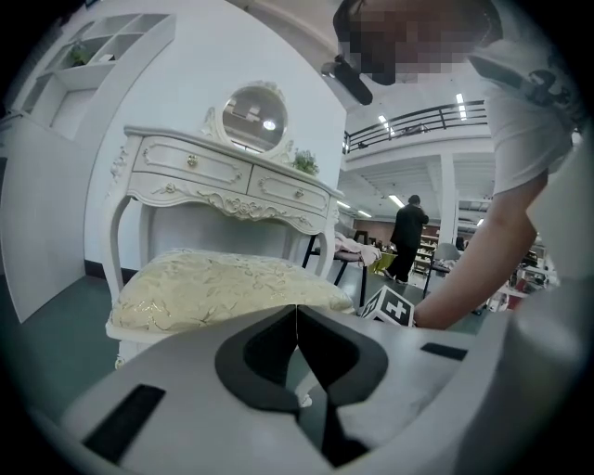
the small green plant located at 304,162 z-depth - 89 cm.
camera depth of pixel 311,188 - 60 cm.
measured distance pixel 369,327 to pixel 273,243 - 103 cm.
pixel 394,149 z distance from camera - 245 cm.
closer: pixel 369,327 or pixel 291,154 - Pixel 369,327.
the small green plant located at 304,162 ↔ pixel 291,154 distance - 16 cm.
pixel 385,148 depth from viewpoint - 259 cm.
